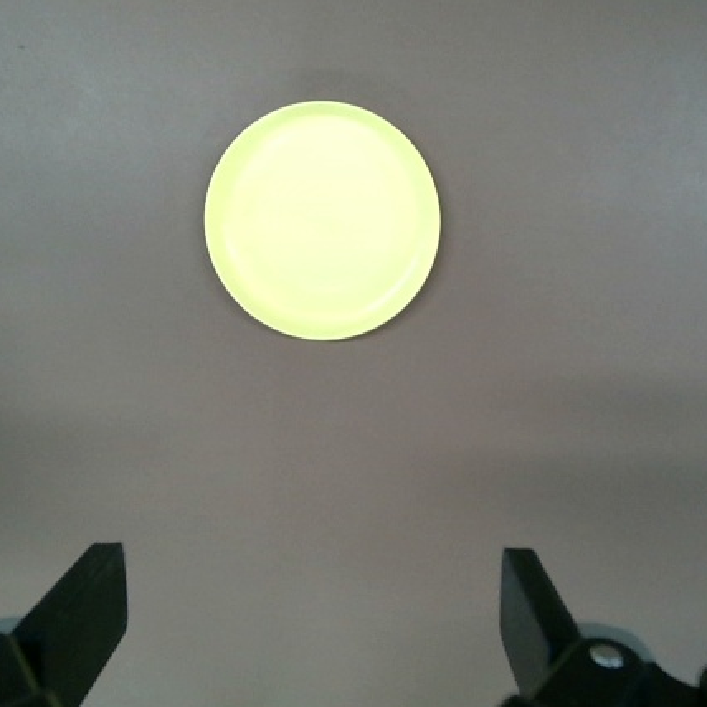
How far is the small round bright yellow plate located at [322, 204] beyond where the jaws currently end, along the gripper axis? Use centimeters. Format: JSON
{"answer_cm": 36.4}

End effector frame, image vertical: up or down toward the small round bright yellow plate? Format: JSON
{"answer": "up"}

